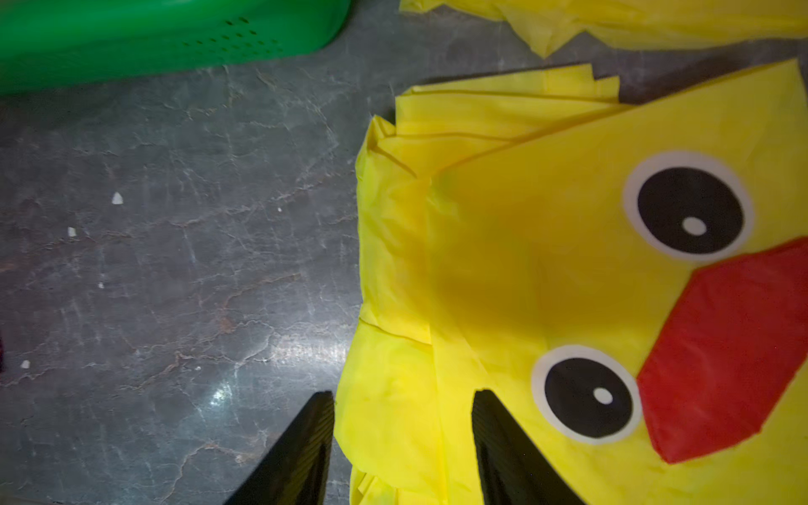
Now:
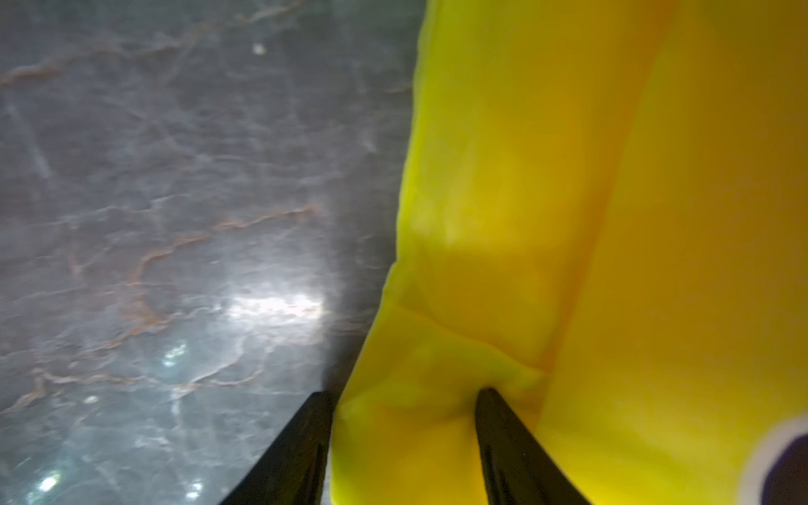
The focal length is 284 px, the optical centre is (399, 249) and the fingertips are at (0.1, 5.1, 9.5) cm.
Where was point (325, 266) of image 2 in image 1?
[306, 300]
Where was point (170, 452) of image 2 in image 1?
[231, 399]
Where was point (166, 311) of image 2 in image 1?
[235, 322]
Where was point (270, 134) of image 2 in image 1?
[283, 242]
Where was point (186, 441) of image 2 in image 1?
[239, 393]
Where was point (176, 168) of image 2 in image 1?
[245, 257]
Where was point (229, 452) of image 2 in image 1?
[260, 400]
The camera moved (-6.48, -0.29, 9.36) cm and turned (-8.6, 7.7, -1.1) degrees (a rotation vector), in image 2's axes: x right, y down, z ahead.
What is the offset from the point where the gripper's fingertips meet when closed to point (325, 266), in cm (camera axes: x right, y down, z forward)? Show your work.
Same point in image 1: (306, 300)
Lens distortion: small
Corrected for the turn = (306, 300) rotated by (8.6, -7.7, 1.1) degrees = (263, 256)
Shift in x = 263 − 325 = -62 px
Pixels from centre = 263 − 399 = -136 px
Depth = (focal length × move right − pixels from centre × move ahead) / shift = (284 × (-6.48) − (-136) × 9.36) / (-62) = (-1840.32 − (-1272.96)) / (-62) = -567.36 / (-62) = 9.2 cm
Right of the camera = (x − centre x) × depth / focal length = (325 − 399) × 9.2 / 284 = -2.4 cm
Down from the camera = (y − centre y) × depth / focal length = (266 − 249) × 9.2 / 284 = 0.6 cm
Offset = (right, down, depth) − fingertips = (-2.4, 0.6, 9.2) − (0.1, 5.1, 9.5) = (-2.5, -4.5, -0.3) cm
Would the fingertips close on that exact spot? no
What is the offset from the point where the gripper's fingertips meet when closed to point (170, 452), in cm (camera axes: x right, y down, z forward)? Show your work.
Same point in image 1: (231, 399)
Lens distortion: small
Corrected for the turn = (231, 399) rotated by (8.6, -7.7, 1.1) degrees = (186, 355)
Shift in y = 355 − 452 = -97 px
Pixels from centre = 355 − 249 = 106 px
Depth = (focal length × move down − pixels from centre × move ahead) / shift = (284 × (-0.29) − 106 × 9.36) / (-97) = (-82.36 − 992.16) / (-97) = -1074.52 / (-97) = 11.1 cm
Right of the camera ≈ -9.0 cm
Down from the camera ≈ 7.4 cm
Offset = (right, down, depth) − fingertips = (-9.0, 7.4, 11.1) − (0.1, 5.1, 9.5) = (-9.1, 2.3, 1.6) cm
Would the fingertips close on that exact spot? no
